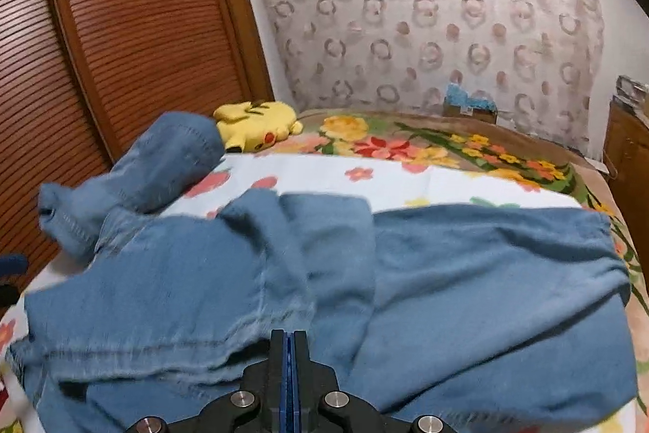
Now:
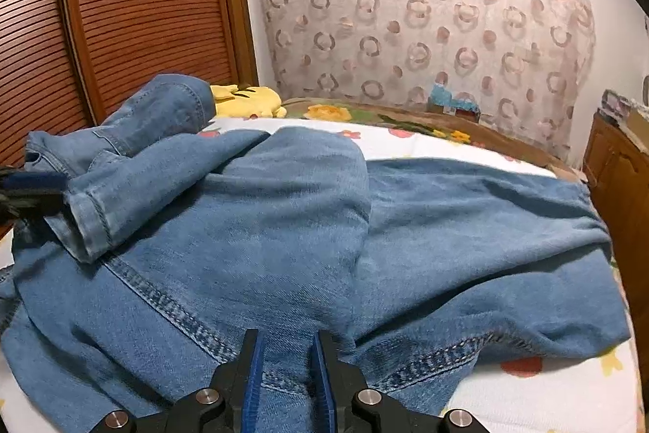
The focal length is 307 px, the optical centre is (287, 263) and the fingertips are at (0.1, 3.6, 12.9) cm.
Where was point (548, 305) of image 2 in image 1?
[551, 376]
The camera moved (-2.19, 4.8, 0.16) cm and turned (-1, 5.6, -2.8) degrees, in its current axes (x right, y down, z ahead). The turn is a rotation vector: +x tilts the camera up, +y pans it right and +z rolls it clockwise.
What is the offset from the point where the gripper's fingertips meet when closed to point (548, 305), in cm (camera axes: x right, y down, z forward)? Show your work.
Match in image 1: (551, 376)
Lens distortion: too large to triangulate
Depth by eye ≈ 12.2 cm
Right of the camera ≈ 14.5 cm
Down from the camera ≈ 2.3 cm
Offset = (right, down, depth) − fingertips = (14.5, 2.3, 12.2) − (0.1, 3.6, 12.9) = (14.4, -1.3, -0.7) cm
Is that point where the fingertips would close? no
